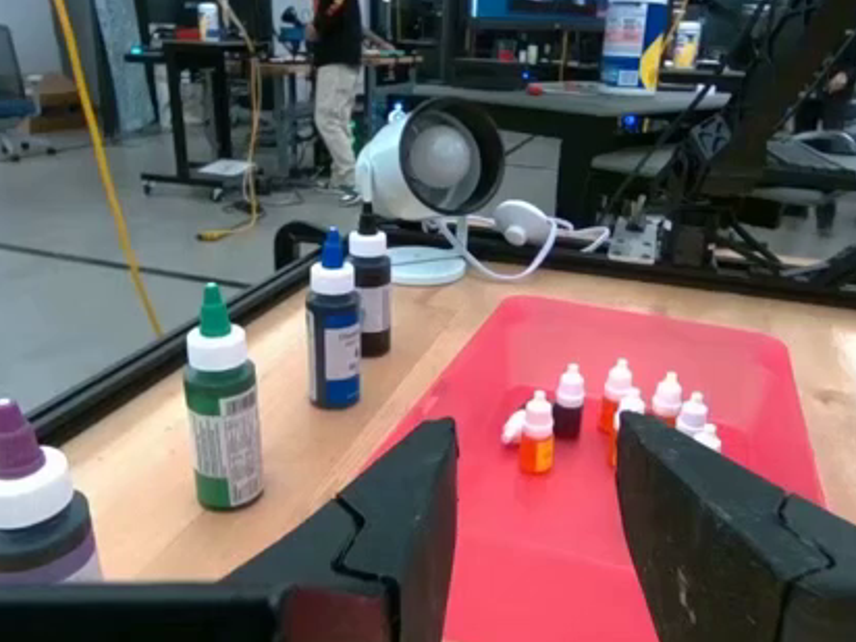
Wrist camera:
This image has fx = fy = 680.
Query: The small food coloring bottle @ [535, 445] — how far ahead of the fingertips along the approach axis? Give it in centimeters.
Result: 23.7 cm
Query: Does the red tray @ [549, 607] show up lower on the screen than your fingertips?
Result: yes
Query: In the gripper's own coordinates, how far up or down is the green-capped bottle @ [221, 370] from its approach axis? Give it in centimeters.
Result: 7.8 cm down
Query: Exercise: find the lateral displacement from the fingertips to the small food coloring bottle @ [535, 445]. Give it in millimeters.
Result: 26 mm right
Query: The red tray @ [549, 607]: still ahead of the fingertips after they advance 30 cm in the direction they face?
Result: no
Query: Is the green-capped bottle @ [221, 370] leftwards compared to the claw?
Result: yes
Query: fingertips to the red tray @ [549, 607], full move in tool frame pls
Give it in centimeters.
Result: 2.1 cm right; 14.2 cm down; 11.2 cm forward
